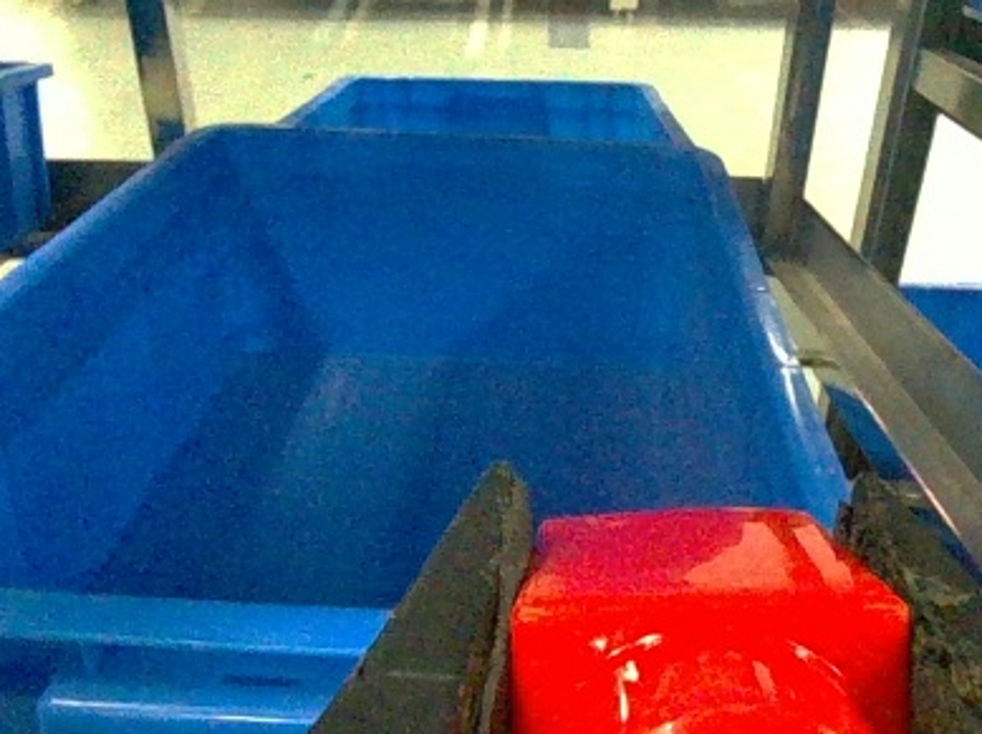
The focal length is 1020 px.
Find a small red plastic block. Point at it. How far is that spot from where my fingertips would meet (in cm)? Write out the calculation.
Where the fingertips would meet: at (670, 507), depth ~ 10.1 cm
Small red plastic block: at (713, 662), depth ~ 7.4 cm
Ahead = object depth - fingertip depth = 7.4 - 10.1 = -2.7 cm
Right of the fingertips ~ 0.1 cm
Down from the fingertips ~ 0.5 cm
Distance = sqrt(ahead**2 + right**2 + down**2) = sqrt((-2.7)**2 + 0.1**2 + 0.5**2) = 2.7 cm
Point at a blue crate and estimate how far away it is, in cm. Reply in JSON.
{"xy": [79, 561], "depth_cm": 45.9}
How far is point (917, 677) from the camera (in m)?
0.074
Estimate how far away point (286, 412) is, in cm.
63.5
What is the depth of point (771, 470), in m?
0.377
